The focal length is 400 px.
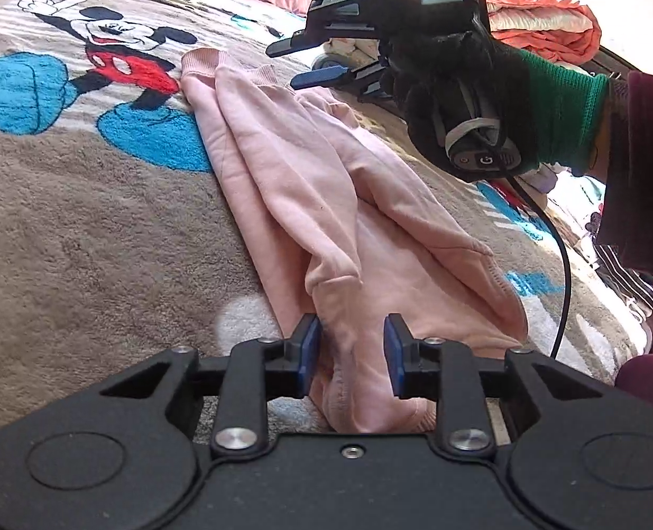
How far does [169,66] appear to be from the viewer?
31.6 centimetres

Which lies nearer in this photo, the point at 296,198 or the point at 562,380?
the point at 562,380

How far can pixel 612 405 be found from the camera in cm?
5.9

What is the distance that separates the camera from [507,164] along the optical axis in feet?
0.750

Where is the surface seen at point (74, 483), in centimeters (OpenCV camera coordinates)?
(-4.1, 3.6, 4.6)

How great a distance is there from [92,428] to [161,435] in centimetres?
1.4

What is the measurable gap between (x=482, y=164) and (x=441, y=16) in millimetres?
100

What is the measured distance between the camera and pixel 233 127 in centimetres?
24.0

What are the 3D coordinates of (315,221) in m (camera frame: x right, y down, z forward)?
(-0.006, -0.022, 0.197)

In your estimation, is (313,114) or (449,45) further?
(313,114)

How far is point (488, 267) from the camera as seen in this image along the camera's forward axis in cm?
29.0

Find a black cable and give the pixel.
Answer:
(567,267)

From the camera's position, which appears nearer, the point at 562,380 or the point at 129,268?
the point at 562,380

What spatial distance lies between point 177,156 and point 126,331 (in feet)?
0.432

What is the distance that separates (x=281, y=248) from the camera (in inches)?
7.69

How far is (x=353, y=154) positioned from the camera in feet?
1.008

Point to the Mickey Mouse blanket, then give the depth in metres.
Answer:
[61,220], 0.147 metres

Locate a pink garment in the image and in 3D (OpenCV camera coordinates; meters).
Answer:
(299,188), at (-0.015, -0.041, 0.207)

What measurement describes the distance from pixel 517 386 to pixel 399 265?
18.4 cm

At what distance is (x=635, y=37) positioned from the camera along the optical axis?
972 millimetres
